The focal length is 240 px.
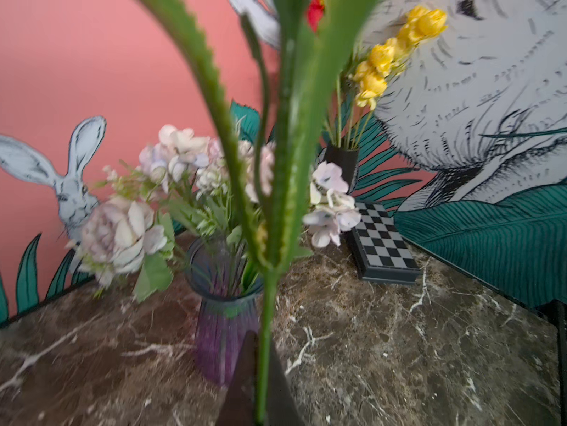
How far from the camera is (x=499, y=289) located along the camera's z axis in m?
0.671

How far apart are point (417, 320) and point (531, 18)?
1.810ft

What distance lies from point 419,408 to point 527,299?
453mm

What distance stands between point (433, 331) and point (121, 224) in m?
0.567

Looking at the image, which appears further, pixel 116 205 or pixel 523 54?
pixel 523 54

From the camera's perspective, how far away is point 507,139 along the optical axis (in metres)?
0.551

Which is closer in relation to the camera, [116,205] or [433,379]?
[116,205]

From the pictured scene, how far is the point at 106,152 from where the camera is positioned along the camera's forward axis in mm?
400

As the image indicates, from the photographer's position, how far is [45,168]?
33.8cm

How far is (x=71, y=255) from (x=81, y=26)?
37.1 cm

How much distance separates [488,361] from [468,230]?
29.8cm

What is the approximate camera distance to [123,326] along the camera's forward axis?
0.394m

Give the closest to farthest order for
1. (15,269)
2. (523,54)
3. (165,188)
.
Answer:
(165,188), (15,269), (523,54)

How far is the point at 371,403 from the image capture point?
38.8cm

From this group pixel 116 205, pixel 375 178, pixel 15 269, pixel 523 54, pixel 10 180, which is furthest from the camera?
pixel 375 178

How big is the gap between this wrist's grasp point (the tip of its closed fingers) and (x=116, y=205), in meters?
0.155

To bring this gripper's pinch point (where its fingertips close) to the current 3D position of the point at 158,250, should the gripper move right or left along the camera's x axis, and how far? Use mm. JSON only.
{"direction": "left", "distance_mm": 103}

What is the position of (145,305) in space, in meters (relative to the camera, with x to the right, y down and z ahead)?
(-0.263, 0.163, 0.428)

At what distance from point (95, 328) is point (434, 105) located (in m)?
0.831

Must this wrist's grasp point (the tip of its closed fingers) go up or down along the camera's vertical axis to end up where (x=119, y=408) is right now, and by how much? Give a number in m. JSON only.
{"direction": "down", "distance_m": 0.208}

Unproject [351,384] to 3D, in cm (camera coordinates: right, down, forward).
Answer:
(10.4, 25.5, 40.3)

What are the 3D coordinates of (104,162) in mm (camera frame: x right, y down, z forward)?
(-332, -88, 404)

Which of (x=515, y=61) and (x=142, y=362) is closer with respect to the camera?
(x=142, y=362)

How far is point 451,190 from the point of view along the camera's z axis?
652mm

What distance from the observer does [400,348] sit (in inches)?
18.27

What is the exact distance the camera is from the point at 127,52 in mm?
361

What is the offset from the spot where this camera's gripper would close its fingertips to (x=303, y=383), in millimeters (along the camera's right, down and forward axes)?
(39, 203, 292)
